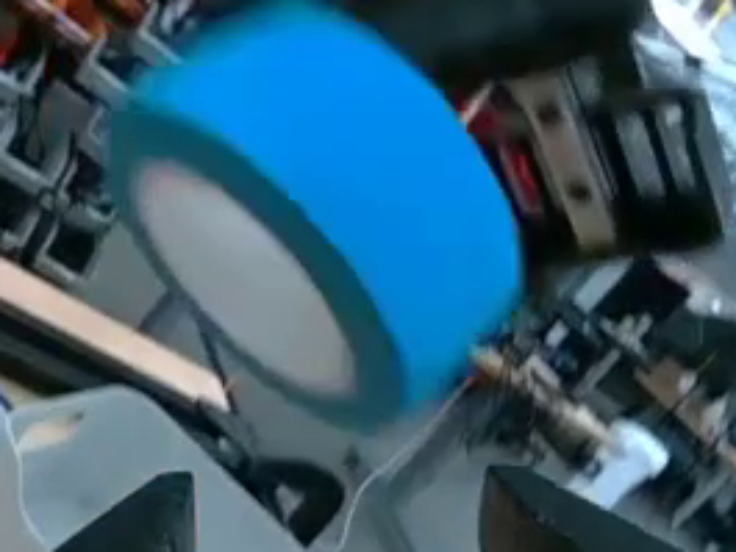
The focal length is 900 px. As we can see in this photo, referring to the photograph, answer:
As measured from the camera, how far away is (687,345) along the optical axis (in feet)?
16.43

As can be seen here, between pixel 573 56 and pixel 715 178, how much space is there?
0.05m

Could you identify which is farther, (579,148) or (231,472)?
(231,472)

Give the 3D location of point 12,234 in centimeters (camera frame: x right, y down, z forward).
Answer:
(-90.3, -10.8, 219.1)

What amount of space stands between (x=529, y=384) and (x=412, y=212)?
285.2cm

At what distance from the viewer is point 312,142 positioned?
0.11 meters

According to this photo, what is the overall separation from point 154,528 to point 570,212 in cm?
15.5

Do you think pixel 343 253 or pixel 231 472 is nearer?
pixel 343 253

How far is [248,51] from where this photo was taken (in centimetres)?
11.7

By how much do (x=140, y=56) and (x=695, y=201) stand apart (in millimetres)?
2027

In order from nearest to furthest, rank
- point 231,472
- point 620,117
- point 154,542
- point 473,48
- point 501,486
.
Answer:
point 154,542
point 501,486
point 473,48
point 620,117
point 231,472

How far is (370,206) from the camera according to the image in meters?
0.11

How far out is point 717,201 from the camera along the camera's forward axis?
0.21m

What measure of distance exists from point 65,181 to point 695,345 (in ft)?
12.53

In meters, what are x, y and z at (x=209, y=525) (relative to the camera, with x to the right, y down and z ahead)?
(-0.091, 0.143, 0.497)

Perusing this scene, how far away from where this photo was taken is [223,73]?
11.4cm

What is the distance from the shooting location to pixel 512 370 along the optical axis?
9.387 ft

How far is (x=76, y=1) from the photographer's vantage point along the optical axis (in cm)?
203.9

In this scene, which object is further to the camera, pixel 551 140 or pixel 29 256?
pixel 29 256

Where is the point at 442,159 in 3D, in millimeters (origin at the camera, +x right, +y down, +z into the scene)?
(9, -14, 115)

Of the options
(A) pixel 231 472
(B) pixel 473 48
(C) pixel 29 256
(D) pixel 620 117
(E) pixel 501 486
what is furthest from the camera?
(C) pixel 29 256

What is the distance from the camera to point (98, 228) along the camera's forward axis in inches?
86.85
